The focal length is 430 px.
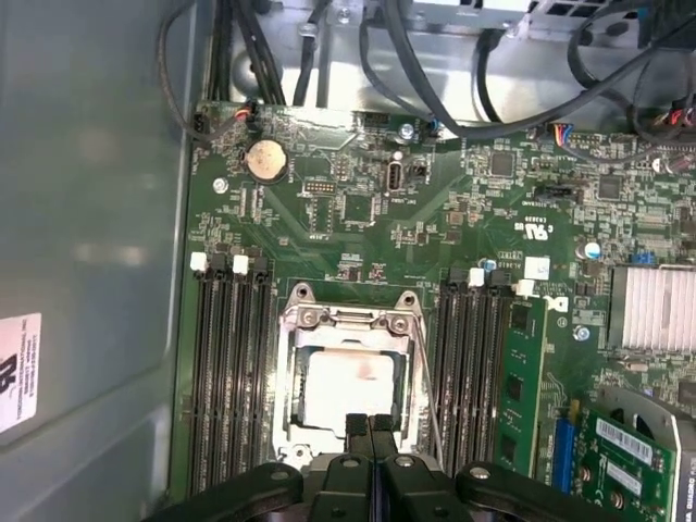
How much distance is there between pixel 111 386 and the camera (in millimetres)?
166

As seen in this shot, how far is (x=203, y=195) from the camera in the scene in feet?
0.734

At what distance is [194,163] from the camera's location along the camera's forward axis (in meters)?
0.224

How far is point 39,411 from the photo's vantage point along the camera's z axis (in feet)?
0.411

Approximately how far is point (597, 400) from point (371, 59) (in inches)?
8.30

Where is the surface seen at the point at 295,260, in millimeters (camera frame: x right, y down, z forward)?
(-26, -3, 225)

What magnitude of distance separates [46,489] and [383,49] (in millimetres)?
245

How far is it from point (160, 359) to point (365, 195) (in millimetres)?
131

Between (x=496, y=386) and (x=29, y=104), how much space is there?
0.222m

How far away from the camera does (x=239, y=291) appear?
0.221 meters

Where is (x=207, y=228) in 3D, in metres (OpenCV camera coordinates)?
(-0.072, -0.019, 0.224)

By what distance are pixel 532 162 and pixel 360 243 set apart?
0.100 m

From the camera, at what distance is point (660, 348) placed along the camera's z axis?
217 mm

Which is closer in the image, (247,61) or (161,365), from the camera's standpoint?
(161,365)

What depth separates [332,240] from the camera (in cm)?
22.5

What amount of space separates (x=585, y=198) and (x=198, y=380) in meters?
0.224

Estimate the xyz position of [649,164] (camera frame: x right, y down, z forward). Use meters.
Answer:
(0.161, -0.054, 0.226)

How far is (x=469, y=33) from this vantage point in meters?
0.239

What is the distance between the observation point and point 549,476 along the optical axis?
8.96 inches
